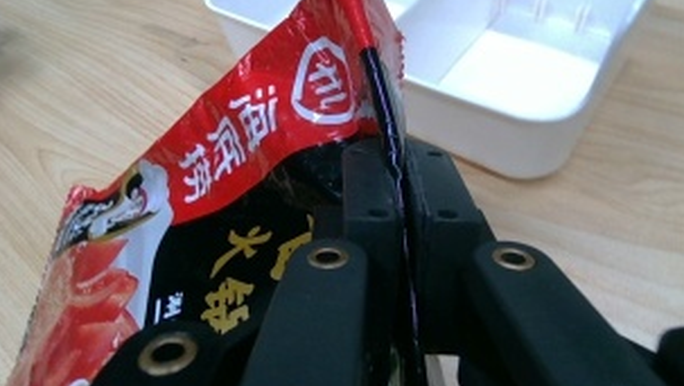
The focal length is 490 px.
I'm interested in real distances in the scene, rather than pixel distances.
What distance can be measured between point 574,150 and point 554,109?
1.10 inches

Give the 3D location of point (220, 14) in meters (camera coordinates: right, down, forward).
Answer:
(-0.069, -0.102, 0.274)

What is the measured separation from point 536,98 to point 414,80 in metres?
0.090

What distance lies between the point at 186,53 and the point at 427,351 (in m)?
0.316

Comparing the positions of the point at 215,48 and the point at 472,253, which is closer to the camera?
the point at 472,253

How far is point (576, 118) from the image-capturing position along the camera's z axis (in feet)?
0.618

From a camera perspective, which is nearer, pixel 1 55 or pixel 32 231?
pixel 32 231

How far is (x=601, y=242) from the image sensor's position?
20.6 centimetres

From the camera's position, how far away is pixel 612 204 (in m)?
0.216

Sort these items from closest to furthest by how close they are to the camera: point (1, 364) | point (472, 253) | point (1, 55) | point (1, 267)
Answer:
point (472, 253) → point (1, 364) → point (1, 267) → point (1, 55)

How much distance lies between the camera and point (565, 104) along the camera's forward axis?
0.831 feet

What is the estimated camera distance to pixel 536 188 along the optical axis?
0.227 metres

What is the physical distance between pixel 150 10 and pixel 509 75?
289mm

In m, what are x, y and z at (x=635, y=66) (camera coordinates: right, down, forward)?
(0.163, -0.070, 0.264)

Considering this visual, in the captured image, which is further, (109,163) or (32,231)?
(109,163)

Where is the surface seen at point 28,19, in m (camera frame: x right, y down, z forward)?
(-0.270, -0.150, 0.415)

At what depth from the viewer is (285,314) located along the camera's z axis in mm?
62

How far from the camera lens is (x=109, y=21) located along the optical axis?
1.283 feet

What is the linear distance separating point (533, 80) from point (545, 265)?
22.4 cm

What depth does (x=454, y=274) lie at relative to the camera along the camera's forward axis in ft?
0.260

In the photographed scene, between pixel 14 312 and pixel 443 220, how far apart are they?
0.772 feet

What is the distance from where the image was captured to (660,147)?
230mm

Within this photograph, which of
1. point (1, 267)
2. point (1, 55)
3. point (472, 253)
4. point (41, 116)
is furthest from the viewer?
point (1, 55)
